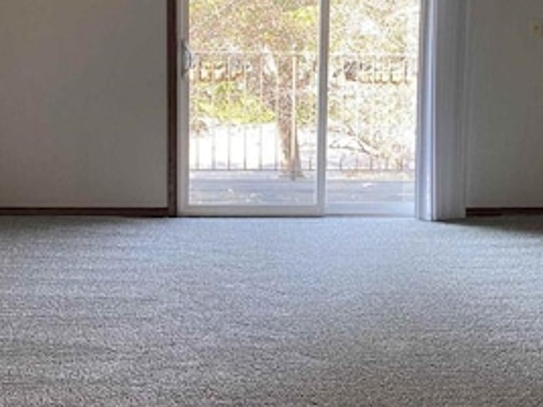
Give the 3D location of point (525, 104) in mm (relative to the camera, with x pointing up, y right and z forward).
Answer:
(607, 1565, 5978)

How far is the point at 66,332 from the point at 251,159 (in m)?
2.41

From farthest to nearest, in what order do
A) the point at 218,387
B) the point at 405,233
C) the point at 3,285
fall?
the point at 405,233, the point at 3,285, the point at 218,387

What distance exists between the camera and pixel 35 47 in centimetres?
577

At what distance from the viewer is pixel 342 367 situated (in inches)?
139

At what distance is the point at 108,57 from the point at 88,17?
256mm

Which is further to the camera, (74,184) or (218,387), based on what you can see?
(74,184)

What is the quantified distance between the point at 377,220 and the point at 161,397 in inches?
113

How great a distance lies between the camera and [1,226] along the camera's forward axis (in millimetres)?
5652

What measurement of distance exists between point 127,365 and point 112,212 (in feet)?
8.32

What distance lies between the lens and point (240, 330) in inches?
154

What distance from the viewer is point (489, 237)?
5.49 m

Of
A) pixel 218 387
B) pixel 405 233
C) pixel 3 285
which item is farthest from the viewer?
pixel 405 233

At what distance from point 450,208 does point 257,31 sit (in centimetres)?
157

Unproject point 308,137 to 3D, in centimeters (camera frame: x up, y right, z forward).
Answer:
(41, 23, 605)

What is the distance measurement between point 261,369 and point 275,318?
57 centimetres

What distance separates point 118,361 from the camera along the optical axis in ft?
11.8

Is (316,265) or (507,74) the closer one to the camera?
(316,265)

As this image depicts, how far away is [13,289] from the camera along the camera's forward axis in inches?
175

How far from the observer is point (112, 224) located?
573 cm

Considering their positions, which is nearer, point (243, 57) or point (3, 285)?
point (3, 285)

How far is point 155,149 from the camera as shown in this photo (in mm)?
5938

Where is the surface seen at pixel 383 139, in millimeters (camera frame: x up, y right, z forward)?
(403, 705, 6177)
